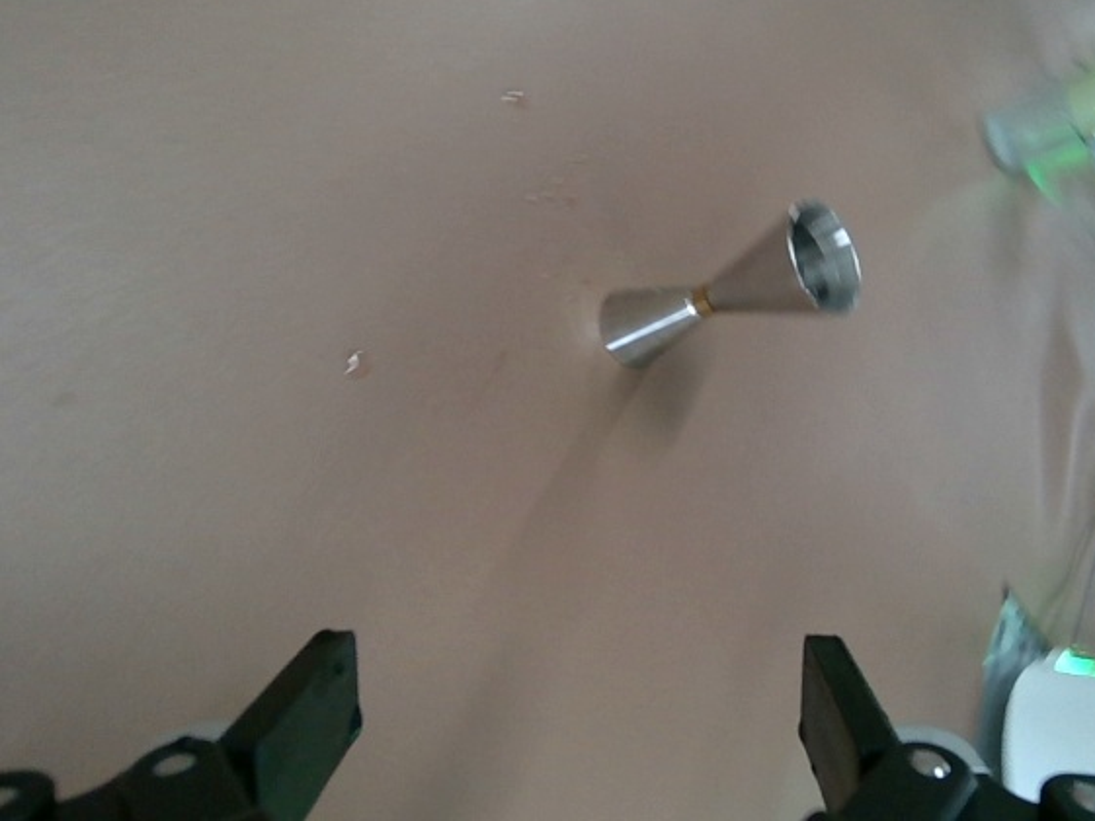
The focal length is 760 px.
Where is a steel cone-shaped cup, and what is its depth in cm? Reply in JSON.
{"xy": [801, 266], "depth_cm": 30.3}
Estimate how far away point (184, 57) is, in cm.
25.7
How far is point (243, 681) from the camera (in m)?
0.228
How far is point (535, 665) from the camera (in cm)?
29.7
